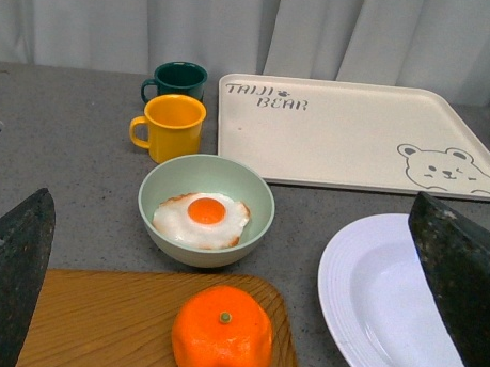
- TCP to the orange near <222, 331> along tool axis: 105 millimeters
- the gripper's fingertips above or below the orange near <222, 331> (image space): above
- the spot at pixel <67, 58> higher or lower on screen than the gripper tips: higher
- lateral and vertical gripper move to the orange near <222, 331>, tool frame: 13 millimeters right and 203 millimeters down
